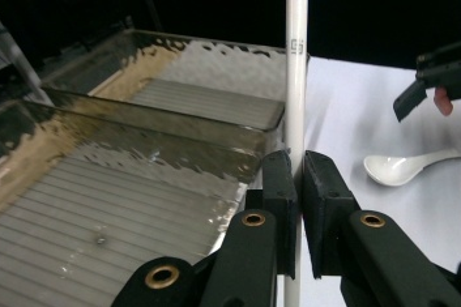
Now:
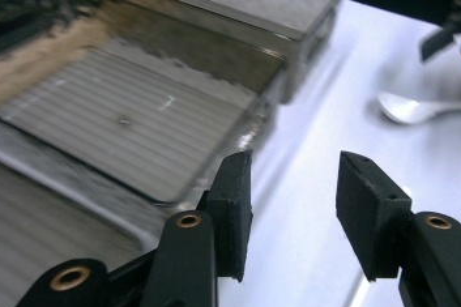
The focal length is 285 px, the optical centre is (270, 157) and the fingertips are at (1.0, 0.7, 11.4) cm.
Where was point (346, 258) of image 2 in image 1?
out of view
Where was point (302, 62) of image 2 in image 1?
[278, 143]
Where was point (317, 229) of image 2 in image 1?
out of view
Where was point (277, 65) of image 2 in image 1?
[257, 161]
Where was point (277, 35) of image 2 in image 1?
[245, 128]
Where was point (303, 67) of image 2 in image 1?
[281, 144]
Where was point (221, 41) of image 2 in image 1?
[191, 144]
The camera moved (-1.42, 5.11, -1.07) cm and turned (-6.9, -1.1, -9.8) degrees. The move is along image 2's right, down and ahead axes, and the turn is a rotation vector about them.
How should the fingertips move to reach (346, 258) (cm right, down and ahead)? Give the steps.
Same point in image 1: out of view, so can't triangulate
Depth ≈ 21.5 cm
Right of the camera = (x − centre x) × depth / focal length = (346 − 270) × 21.5 / 285 = 5.7 cm
Down from the camera = (y − centre y) × depth / focal length = (258 − 157) × 21.5 / 285 = 7.6 cm
Offset = (right, down, depth) − fingertips = (5.7, 7.6, 21.5) − (1.0, 0.7, 11.4) = (4.7, 6.9, 10.1) cm
Between the fingers? no
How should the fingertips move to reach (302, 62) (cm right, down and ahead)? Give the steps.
Same point in image 1: (278, 143)
Lens distortion: small
With the camera's turn undone = (278, 143) rotated by (6.9, 1.1, 9.8) degrees = (289, 110)
Shift in y = 110 − 62 = 48 px
Pixels from centre = 110 − 157 = -47 px
Depth = (focal length × move down − pixels from centre × move ahead) / shift = (285 × 5.11 − (-47) × (-1.07)) / 48 = (1456.35 − 50.29) / 48 = 1406.06 / 48 = 29.3 cm
Right of the camera = (x − centre x) × depth / focal length = (302 − 270) × 29.3 / 285 = 3.3 cm
Down from the camera = (y − centre y) × depth / focal length = (62 − 157) × 29.3 / 285 = -9.8 cm
Offset = (right, down, depth) − fingertips = (3.3, -9.8, 29.3) − (1.0, 0.7, 11.4) = (2.3, -10.5, 17.9) cm
Between the fingers? no
